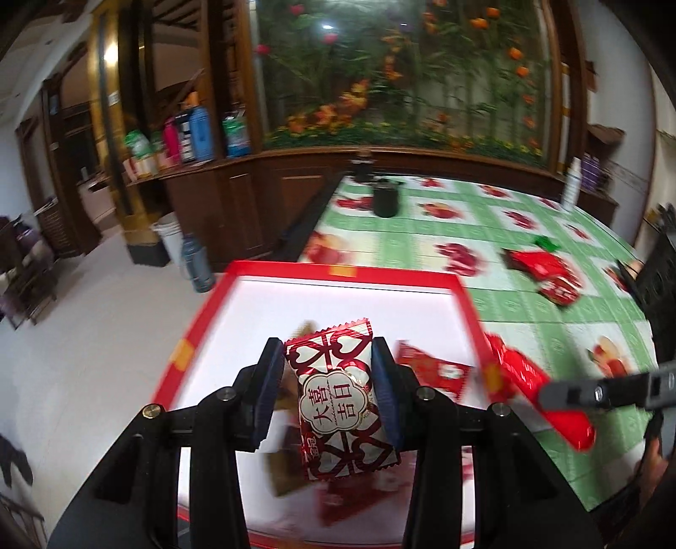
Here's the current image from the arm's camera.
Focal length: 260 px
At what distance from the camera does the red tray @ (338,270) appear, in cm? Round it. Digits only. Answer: 29
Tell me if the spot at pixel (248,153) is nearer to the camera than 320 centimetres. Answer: yes
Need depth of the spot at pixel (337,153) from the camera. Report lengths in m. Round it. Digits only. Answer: 1.26
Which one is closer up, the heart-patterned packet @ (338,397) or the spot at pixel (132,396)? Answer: heart-patterned packet @ (338,397)
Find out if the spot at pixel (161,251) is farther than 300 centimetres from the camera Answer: no
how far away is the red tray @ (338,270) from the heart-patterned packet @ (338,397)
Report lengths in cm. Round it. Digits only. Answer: 19
